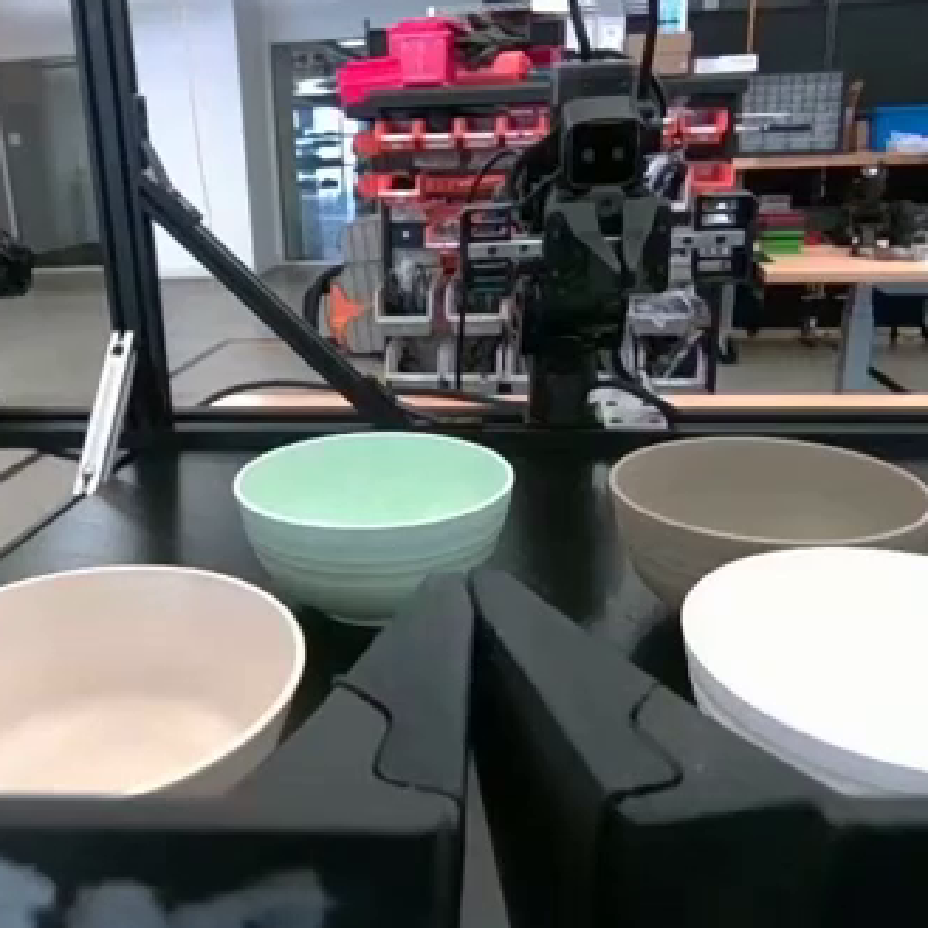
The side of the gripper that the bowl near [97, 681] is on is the left.
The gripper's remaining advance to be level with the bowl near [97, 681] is 0.249 m.
